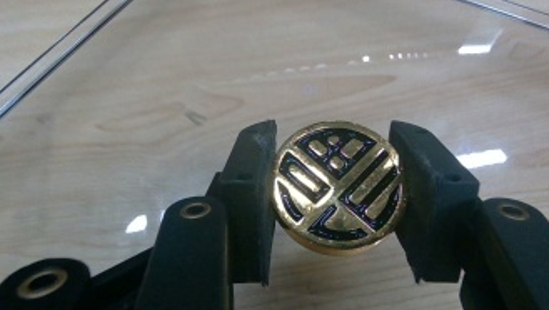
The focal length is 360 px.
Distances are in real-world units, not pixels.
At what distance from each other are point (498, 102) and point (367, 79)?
6.1 cm

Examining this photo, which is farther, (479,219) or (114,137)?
(114,137)

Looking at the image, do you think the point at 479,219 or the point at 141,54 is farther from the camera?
the point at 141,54

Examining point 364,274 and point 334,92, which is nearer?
point 364,274

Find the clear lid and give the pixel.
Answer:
(196,57)

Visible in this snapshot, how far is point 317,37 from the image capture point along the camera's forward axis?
0.18 meters

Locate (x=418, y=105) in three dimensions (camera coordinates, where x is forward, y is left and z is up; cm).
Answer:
(15.9, -6.5, 2.2)

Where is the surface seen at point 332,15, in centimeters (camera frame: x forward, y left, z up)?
(18.8, -3.1, 7.4)

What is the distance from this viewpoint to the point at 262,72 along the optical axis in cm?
17.0

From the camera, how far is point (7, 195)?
0.14 meters

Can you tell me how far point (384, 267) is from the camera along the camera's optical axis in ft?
0.42

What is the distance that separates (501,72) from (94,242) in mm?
192

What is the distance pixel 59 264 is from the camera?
6.4cm

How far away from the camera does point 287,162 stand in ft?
0.31

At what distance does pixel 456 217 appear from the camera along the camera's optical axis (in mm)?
75

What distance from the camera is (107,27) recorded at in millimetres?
187

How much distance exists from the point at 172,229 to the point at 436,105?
134mm

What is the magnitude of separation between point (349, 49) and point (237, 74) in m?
0.06
